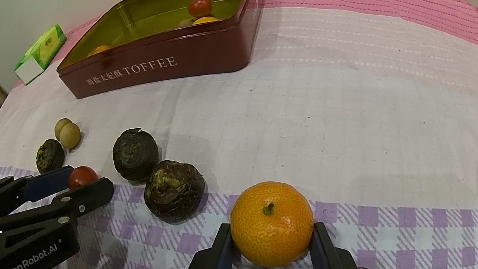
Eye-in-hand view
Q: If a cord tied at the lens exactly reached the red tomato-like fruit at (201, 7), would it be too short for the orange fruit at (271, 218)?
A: no
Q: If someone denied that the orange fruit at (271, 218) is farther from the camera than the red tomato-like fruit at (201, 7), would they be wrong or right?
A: right
